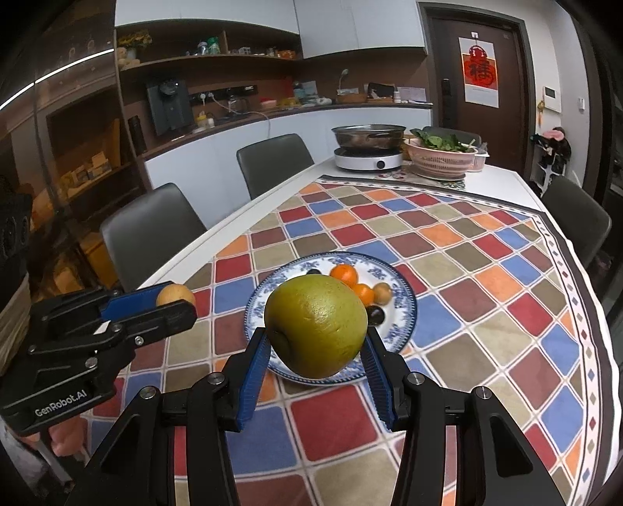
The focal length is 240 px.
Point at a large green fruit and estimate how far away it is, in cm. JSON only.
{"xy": [314, 318], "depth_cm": 9.4}
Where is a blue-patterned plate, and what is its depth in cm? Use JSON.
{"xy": [401, 311], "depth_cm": 27.3}
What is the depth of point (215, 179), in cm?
106.6
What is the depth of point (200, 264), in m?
0.44
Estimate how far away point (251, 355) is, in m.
0.09
